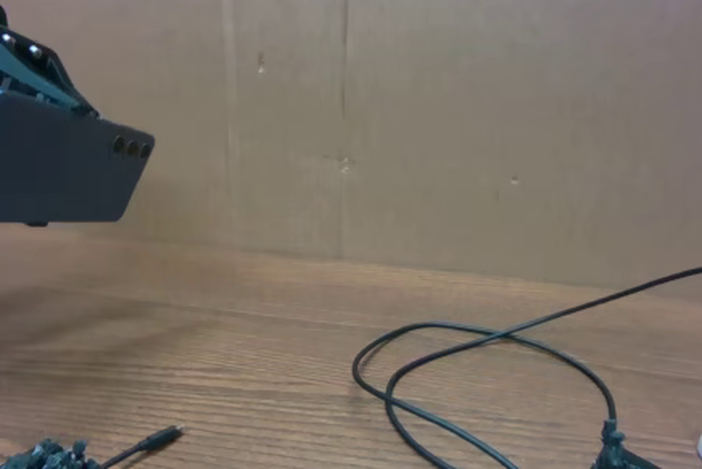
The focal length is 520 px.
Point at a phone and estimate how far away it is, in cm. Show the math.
Location: (49, 163)
Edge pixels: (30, 223), (67, 109)
Apparent span = √((67 − 30)² + (223 − 109)²) = 120 px
True span ≈ 7.6 cm
Depth = focal length × true span ÷ apparent span = 520 × 7.6 ÷ 120 = 32.9 cm
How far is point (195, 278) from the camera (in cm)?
60.7
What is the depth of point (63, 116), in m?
0.309
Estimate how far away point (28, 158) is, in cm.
30.0
